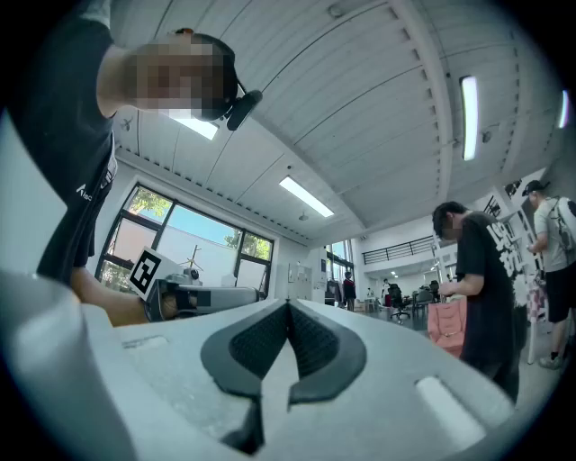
From where this photo was taken, how far away is the spot at <396, 198> (feet)?
7.8 ft
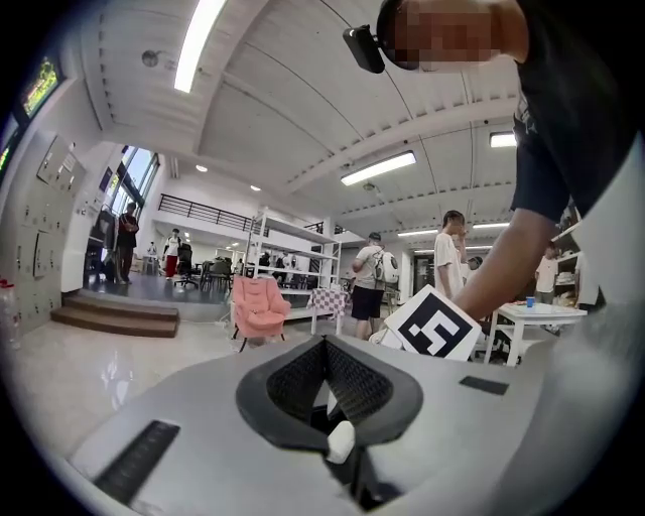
From where this photo was taken, how far away is the spot at <444, 186> (feet)?
8.2 ft
